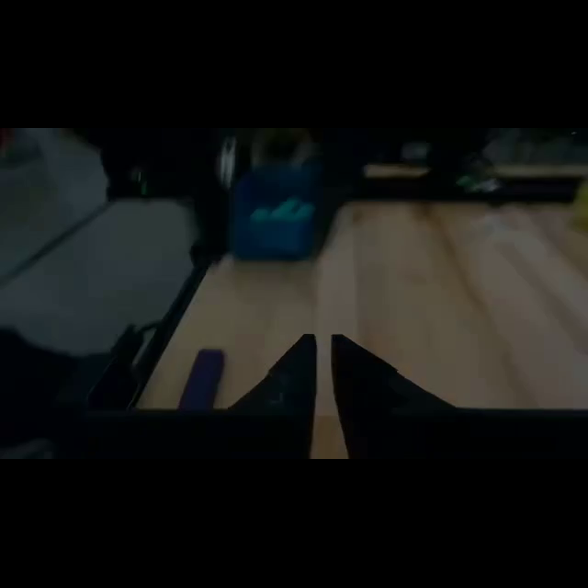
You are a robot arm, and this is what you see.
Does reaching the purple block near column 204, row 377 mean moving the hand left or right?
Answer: left
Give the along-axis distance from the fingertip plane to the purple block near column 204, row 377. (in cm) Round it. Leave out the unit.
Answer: 12
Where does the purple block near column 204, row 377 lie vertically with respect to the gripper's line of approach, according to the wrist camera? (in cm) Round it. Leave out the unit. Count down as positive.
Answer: 10
